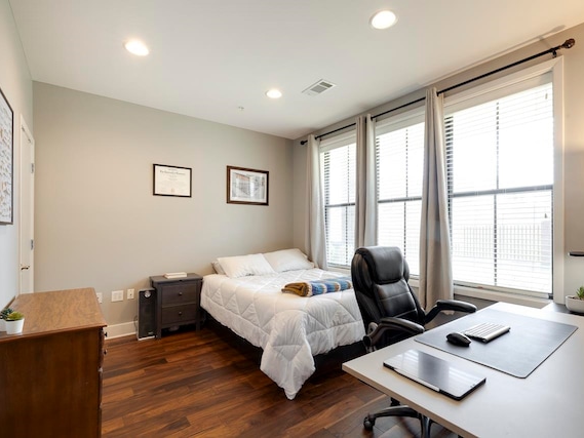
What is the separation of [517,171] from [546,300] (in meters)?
1.04

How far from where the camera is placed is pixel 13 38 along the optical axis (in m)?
2.10

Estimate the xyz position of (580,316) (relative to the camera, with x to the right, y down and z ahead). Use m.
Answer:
(1.69, 0.57, 1.72)

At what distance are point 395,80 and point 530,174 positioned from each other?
4.84 ft

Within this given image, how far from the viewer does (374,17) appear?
2.06 meters

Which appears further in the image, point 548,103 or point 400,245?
point 400,245

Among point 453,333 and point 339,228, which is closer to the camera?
point 453,333

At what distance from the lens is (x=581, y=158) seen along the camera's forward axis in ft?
6.88

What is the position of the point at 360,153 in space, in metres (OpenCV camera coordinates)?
(0.84, -0.81, 3.61)

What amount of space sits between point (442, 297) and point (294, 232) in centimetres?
264

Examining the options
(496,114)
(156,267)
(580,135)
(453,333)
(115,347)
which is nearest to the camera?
(453,333)

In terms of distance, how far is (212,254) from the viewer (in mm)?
4123

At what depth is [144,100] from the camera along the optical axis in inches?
136

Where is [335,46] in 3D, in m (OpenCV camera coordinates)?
(0.35, -1.40, 2.39)

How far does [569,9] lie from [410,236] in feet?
6.96

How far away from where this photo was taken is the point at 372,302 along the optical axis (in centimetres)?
190

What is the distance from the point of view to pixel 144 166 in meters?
3.63

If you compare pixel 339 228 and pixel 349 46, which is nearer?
pixel 349 46

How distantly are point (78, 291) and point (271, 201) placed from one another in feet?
9.49

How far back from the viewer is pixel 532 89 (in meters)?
2.36

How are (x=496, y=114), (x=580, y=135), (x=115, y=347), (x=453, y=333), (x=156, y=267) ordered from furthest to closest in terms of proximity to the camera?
1. (x=156, y=267)
2. (x=115, y=347)
3. (x=496, y=114)
4. (x=580, y=135)
5. (x=453, y=333)

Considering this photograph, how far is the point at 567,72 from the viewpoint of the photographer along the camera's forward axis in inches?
85.0

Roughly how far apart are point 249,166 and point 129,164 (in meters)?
1.62
